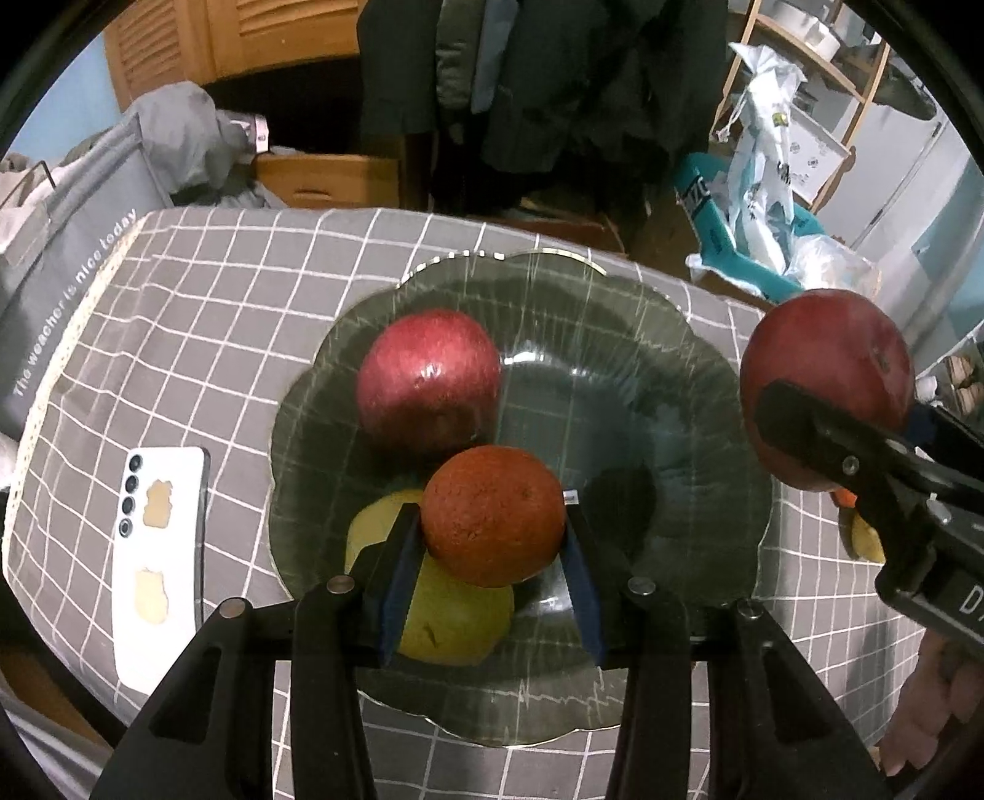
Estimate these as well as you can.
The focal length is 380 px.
So how far away from us is the orange near (493, 516) in this picture?
Options: 9.5 cm | 16.9 cm
9.5 cm

Of the two, the yellow pear near (455, 622) and the red apple near (428, 380), which one is farther back?
Options: the yellow pear | the red apple
the red apple

How wide is the red apple near (428, 380) where the fingers would close on it?
Options: 6.5 cm | 3.6 cm | 20.5 cm | 11.5 cm
6.5 cm

Give the 3D distance separating the red apple near (428, 380) and the yellow pear near (455, 622).
Options: 15.3 cm | 9.5 cm | 5.9 cm | 24.8 cm
9.5 cm

